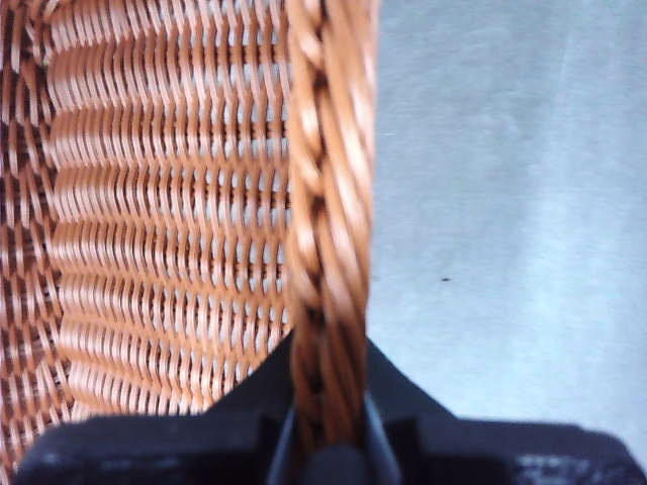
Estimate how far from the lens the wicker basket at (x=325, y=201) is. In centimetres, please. 8.2
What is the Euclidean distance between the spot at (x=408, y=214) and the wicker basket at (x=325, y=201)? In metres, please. 0.274
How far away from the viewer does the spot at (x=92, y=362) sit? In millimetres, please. 210
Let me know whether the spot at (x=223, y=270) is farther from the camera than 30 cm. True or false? false
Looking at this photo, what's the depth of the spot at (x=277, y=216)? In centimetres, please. 16.8
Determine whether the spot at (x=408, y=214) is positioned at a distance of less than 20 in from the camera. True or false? true
